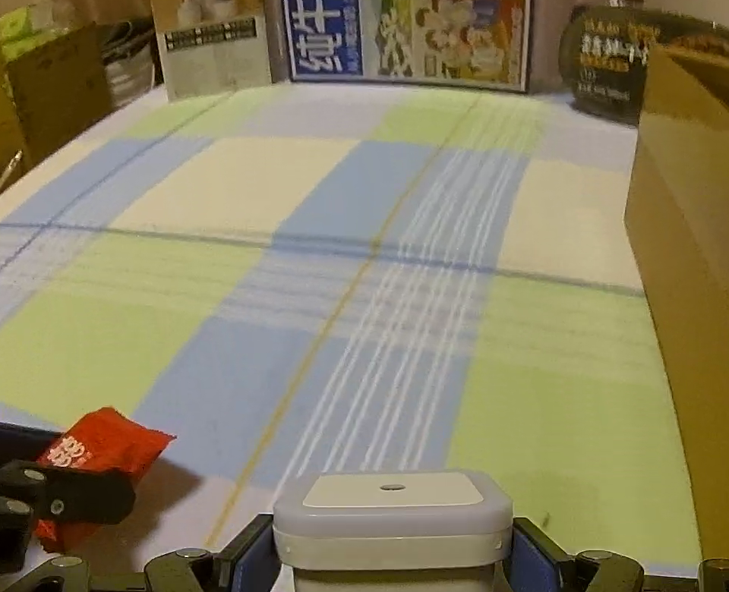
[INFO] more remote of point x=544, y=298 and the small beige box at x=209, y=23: the small beige box at x=209, y=23
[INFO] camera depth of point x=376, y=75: 62.3 centimeters
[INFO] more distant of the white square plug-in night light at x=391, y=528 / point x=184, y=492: point x=184, y=492
